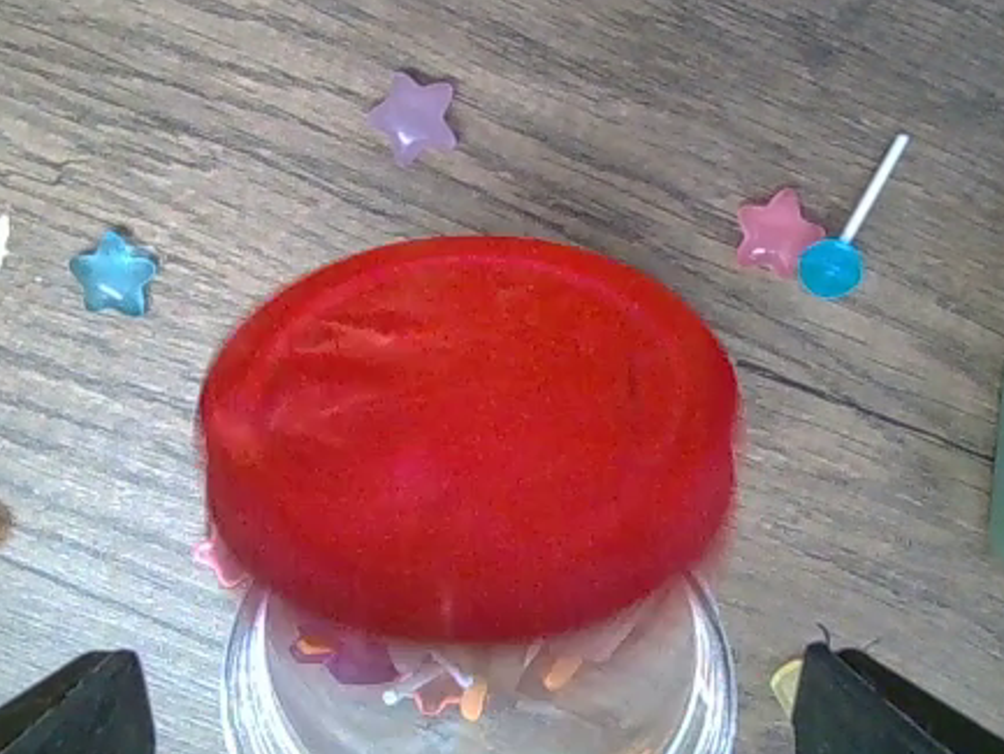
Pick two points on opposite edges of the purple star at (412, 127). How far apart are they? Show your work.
Real size ≈ 1.9 cm
Edges: (410, 77), (414, 158)
Size in pixels = √((414 − 410)² + (158 − 77)²) = 81 px
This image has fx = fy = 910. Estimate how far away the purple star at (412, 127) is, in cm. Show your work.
Distance = focal length × real size / size in pixels = 910 × 1.9 / 81 = 21.3 cm
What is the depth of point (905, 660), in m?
0.237
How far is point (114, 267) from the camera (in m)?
0.227
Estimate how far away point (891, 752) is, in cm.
7.5
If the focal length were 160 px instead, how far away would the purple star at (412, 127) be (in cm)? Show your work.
Distance = focal length × real size / size in pixels = 160 × 1.9 / 81 = 3.8 cm
